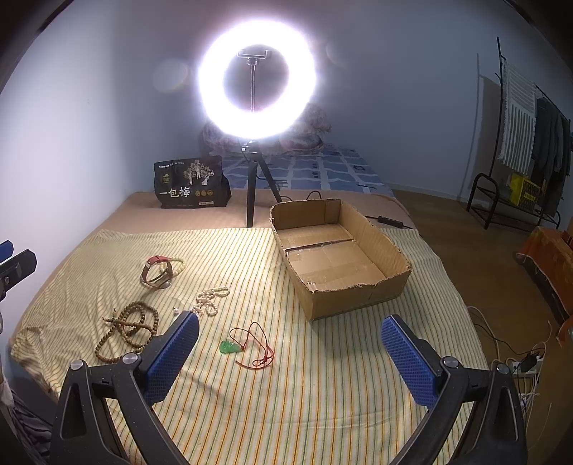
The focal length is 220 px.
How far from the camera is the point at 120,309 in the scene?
0.960 feet

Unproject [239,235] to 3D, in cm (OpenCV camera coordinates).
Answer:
(-10.7, -3.0, 47.8)

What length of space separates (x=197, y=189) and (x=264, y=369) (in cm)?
52.0

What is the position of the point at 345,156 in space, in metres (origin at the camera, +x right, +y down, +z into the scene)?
(0.363, -0.585, 1.279)

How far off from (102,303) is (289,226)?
42.9 cm

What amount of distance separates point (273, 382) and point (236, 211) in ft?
1.52

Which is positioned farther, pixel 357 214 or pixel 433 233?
pixel 433 233

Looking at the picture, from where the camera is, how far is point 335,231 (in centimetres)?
47.7

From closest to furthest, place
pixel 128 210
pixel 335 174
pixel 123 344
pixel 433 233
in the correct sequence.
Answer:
pixel 123 344 < pixel 128 210 < pixel 335 174 < pixel 433 233

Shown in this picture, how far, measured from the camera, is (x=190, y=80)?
0.89 m

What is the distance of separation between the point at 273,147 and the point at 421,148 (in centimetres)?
128.0

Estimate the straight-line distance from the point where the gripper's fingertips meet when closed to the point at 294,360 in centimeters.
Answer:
15.6

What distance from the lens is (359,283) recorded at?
0.34 metres

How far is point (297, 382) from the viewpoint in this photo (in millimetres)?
223

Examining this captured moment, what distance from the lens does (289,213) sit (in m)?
0.47

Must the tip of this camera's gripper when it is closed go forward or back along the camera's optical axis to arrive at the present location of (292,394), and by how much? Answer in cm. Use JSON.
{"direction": "forward", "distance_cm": 8.1}

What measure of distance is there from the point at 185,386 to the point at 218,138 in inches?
50.25

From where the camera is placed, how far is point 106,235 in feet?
1.57

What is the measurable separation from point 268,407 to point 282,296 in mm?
171

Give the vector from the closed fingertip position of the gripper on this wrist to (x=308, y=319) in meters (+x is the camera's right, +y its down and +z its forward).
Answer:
(0.027, 0.060, 0.159)

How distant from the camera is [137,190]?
73.2cm

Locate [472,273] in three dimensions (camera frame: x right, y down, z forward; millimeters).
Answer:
(974, 131, 859)

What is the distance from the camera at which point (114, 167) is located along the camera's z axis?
57.5 cm

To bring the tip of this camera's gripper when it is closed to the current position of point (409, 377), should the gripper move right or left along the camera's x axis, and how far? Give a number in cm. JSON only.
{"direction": "right", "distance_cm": 4.9}

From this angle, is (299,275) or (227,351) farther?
(299,275)

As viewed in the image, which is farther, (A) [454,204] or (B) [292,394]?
(A) [454,204]

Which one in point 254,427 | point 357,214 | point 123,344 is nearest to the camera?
point 254,427
